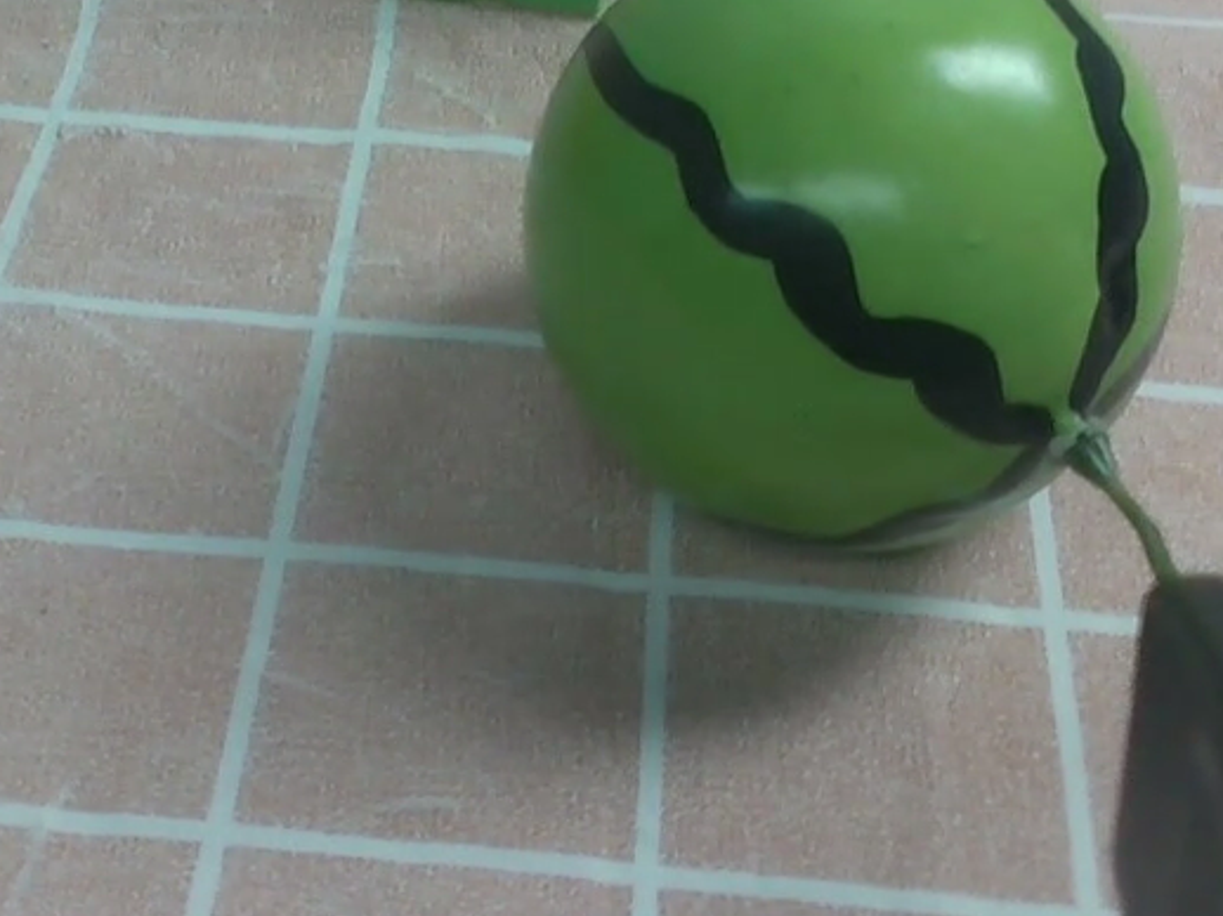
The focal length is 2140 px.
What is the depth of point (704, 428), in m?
0.24
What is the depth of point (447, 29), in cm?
35.1
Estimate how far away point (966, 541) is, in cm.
27.4
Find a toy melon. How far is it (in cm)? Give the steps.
Location: (851, 204)
Opposite edges: (524, 211), (1180, 242)
Span in the image = √((1180 − 524)² + (242 − 211)²) = 657 px
Real span ≈ 7.4 cm
Depth = focal length × real span / span in the image = 2140 × 7.4 / 657 = 24.1 cm
